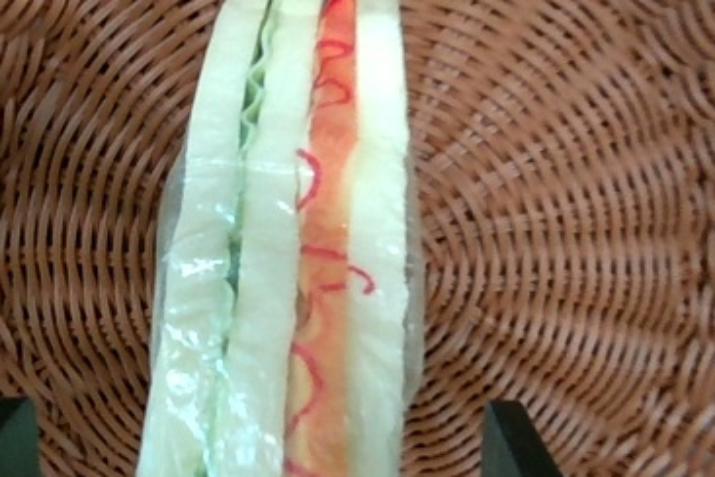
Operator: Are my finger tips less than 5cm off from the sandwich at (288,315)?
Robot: yes
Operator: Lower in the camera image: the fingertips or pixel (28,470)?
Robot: pixel (28,470)
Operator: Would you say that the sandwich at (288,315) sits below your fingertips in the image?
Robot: no
